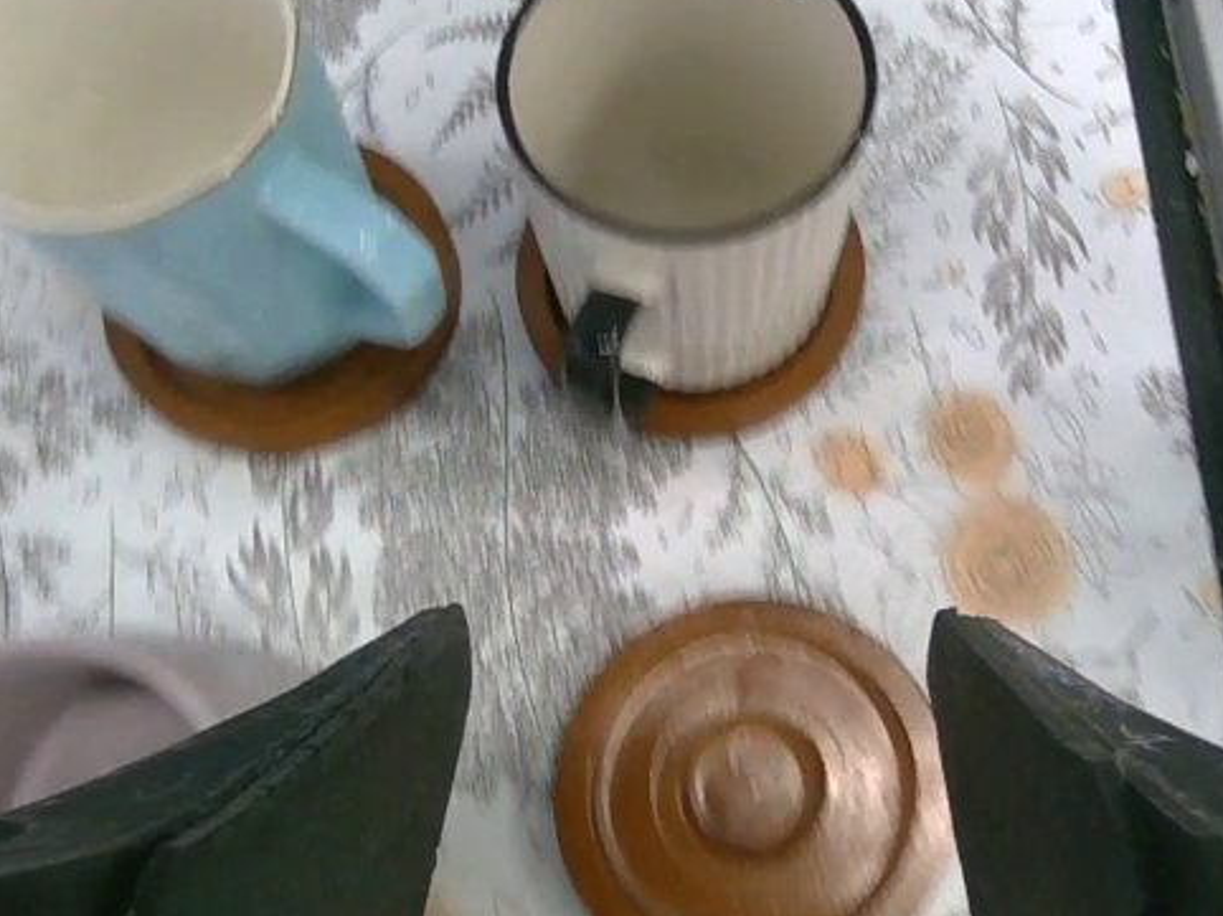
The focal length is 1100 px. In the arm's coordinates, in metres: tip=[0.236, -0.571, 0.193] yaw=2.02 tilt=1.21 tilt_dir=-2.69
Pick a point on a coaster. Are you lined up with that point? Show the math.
Coaster: pixel (749, 790)
Where the gripper would land if lowered straight down: (700, 765)
Error right in the image: about 0.014 m
Error up in the image: about -0.007 m
Image right, in the arm's axes = (cos(yaw), sin(yaw)) = (cos(2.02), sin(2.02)) = (-0.434, 0.901)
Image up, in the arm's axes = (-sin(yaw), cos(yaw)) = (-0.901, -0.434)
Move = error right * image right + error up * image up = 0.014 * (-0.434, 0.901) + (-0.007) * (-0.901, -0.434) = (0.000, 0.016) m
Target = tip + move = (0.236, -0.571) + (0.000, 0.016) = (0.236, -0.555) m
Length of the move = sqrt(0.000^2 + 0.016^2) = 0.016 m
Lined up (within 0.02 m)? 0.016 < 0.02, so yes
